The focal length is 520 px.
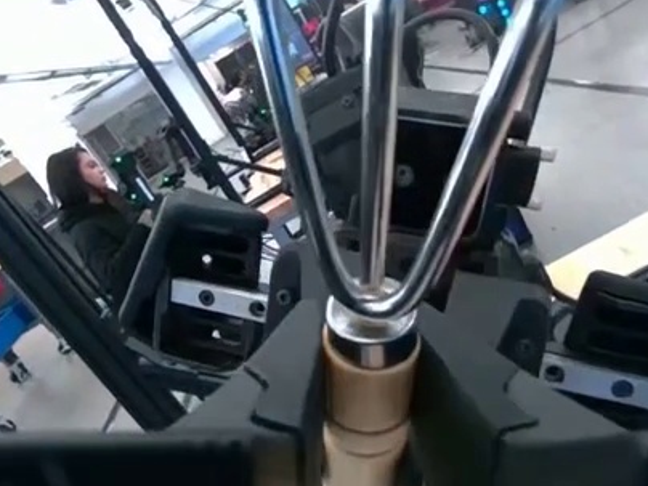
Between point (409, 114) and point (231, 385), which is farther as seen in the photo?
point (409, 114)

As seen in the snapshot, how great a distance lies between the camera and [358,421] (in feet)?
0.300

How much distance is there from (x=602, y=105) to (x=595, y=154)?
27.54 inches

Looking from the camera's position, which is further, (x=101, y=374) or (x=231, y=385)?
(x=101, y=374)

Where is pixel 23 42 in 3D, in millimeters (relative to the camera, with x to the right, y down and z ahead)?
(-2492, -1663, 4244)

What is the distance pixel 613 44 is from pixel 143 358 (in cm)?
458.4

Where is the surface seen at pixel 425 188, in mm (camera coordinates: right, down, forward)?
(37, -20, 188)

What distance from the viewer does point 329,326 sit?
85 mm

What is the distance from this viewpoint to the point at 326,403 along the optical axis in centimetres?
9.2

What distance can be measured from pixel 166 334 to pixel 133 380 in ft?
1.146

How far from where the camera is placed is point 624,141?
2.712m

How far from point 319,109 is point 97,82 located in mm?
4974

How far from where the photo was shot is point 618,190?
2387 mm

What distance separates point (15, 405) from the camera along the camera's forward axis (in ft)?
12.838

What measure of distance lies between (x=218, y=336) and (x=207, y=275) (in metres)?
0.024

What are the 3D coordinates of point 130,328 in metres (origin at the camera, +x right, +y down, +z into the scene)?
(-0.073, 0.032, 0.197)

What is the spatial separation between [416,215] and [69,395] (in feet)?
12.898

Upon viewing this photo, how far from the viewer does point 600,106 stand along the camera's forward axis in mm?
3234

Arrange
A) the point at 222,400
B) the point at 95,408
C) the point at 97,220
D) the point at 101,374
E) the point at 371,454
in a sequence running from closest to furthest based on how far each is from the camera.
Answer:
the point at 222,400, the point at 371,454, the point at 101,374, the point at 97,220, the point at 95,408

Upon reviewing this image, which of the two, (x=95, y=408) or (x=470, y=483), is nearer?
(x=470, y=483)

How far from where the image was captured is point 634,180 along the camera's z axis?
7.786 ft

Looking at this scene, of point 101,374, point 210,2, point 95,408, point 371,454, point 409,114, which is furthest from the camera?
point 210,2

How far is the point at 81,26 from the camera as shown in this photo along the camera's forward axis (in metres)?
4.448
